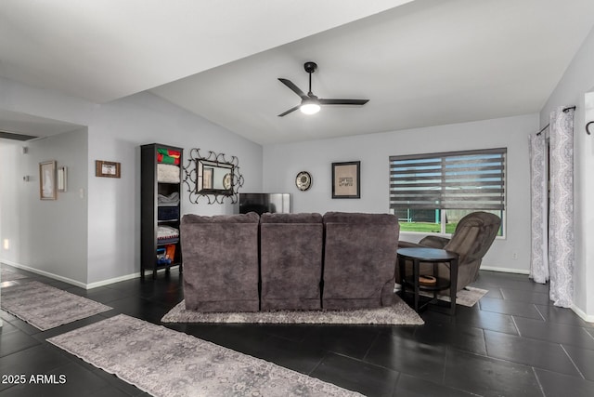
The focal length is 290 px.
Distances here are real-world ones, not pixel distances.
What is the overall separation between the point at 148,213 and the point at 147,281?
1.00 metres

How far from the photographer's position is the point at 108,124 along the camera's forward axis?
13.5 ft

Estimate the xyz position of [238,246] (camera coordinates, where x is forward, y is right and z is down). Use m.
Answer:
(2.86, -0.57, 0.48)

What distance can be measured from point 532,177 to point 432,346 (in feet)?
11.1

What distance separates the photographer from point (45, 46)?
8.39ft

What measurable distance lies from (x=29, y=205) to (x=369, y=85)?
574 cm

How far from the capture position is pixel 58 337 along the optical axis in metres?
2.48

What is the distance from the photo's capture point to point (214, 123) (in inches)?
228

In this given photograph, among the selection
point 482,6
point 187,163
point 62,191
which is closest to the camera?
point 482,6

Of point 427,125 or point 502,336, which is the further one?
point 427,125

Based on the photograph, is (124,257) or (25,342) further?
(124,257)

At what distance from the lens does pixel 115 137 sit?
166 inches

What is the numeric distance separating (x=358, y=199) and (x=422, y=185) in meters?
1.24

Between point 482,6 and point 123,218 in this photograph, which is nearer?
point 482,6

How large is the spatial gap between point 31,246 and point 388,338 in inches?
222

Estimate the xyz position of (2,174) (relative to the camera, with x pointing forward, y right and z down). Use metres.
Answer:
(5.38, -5.49, -0.45)

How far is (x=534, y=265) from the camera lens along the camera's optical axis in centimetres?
411

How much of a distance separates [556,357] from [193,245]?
3.10 metres

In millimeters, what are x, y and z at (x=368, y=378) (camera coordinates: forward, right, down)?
(1882, 462, 1172)

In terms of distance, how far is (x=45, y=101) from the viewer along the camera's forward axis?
3.48m

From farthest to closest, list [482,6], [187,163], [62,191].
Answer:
[187,163], [62,191], [482,6]

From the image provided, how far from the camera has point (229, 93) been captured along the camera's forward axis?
4.46 metres

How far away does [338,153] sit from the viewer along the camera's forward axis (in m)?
6.18
